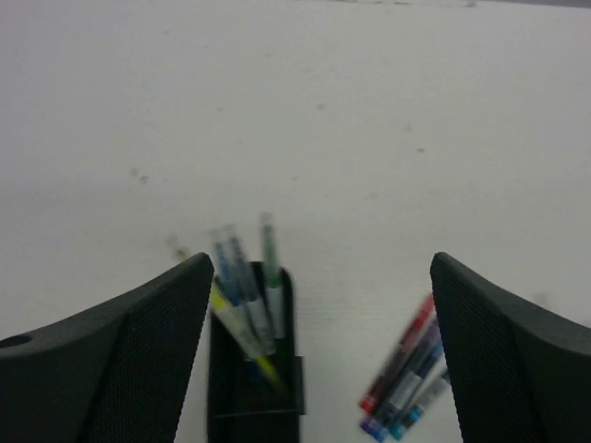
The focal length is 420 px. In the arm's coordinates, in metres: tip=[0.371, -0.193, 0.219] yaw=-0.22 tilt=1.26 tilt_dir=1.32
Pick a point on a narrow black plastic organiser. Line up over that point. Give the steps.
Narrow black plastic organiser: pixel (253, 425)
Going straight down, the gripper lands at: (299, 348)
Offset right in the image ~ -0.032 m
Offset up in the image ~ -0.056 m
Image right, in the arm's axes = (cos(yaw), sin(yaw)) = (cos(-0.22), sin(-0.22)) = (0.976, -0.218)
Image up, in the arm's axes = (-sin(yaw), cos(yaw)) = (0.218, 0.976)
Move = offset right * image right + offset up * image up = -0.032 * (0.976, -0.218) + (-0.056) * (0.218, 0.976) = (-0.043, -0.048) m
Goal = tip + move = (0.371, -0.193) + (-0.043, -0.048) = (0.328, -0.241) m
Distance to move = sqrt((-0.043)**2 + (-0.048)**2) = 0.064 m
Already lined up (within 0.02 m)? 0.064 >= 0.02, so no
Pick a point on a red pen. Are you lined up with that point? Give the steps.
Red pen: pixel (403, 348)
Going straight down, the gripper lands at: (299, 348)
Offset right in the image ~ 0.085 m
Offset up in the image ~ 0.001 m
Image right, in the arm's axes = (cos(yaw), sin(yaw)) = (cos(-0.22), sin(-0.22)) = (0.976, -0.218)
Image up, in the arm's axes = (-sin(yaw), cos(yaw)) = (0.218, 0.976)
Move = offset right * image right + offset up * image up = 0.085 * (0.976, -0.218) + 0.001 * (0.218, 0.976) = (0.083, -0.018) m
Goal = tip + move = (0.371, -0.193) + (0.083, -0.018) = (0.454, -0.211) m
Distance to move = sqrt(0.083**2 + (-0.018)**2) = 0.085 m
Lined up (within 0.02 m)? 0.085 >= 0.02, so no
